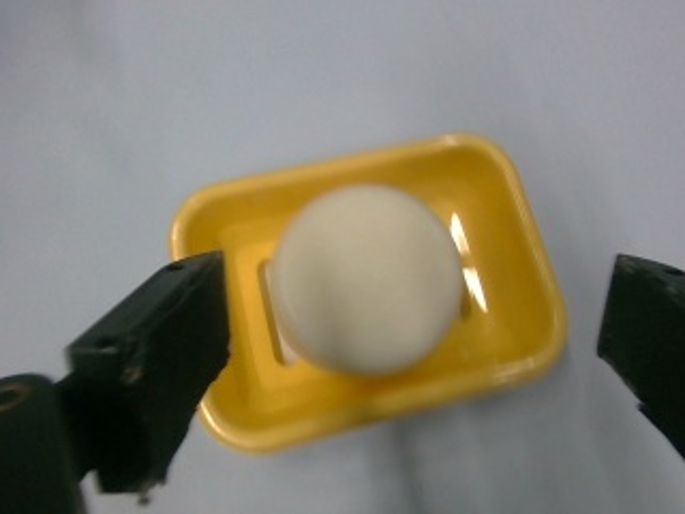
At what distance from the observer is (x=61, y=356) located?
7.38 inches

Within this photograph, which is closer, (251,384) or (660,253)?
(251,384)

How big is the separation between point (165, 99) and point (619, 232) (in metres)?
0.215

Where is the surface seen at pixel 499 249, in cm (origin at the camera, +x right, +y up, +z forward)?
(6.1, 0.3, 17.6)

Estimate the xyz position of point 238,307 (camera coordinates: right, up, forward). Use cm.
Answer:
(-3.9, -1.9, 17.8)

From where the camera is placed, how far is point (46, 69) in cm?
21.9

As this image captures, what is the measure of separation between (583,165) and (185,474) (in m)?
0.215

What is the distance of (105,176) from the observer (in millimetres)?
207

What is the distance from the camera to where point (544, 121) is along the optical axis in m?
0.217

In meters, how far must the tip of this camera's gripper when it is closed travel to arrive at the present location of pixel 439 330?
0.041

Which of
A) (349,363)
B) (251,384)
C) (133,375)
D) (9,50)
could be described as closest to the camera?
(133,375)

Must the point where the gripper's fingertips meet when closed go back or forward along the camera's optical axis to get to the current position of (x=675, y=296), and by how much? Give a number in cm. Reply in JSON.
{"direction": "back", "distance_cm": 3.6}

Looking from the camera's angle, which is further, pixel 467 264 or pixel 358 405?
pixel 467 264

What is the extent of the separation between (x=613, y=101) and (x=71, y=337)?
0.871 ft

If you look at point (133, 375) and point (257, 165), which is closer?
point (133, 375)

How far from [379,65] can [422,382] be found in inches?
5.96

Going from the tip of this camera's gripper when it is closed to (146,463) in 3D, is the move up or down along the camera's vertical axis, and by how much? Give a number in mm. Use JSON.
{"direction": "down", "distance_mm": 18}

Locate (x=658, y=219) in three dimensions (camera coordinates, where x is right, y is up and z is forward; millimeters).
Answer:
(145, 17, 205)

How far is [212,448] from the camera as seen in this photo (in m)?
0.179

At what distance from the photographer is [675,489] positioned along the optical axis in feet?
0.577

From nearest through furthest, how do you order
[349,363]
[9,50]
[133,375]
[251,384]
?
[133,375] < [349,363] < [251,384] < [9,50]

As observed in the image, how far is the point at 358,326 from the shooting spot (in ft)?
0.471

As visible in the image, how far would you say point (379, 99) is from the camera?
218 mm

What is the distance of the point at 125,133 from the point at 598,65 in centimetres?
22.9

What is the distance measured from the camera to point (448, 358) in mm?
169

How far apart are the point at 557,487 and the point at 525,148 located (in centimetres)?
14.5

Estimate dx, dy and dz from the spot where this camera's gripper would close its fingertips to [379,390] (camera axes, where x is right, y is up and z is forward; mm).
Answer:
(-2, -36, 41)
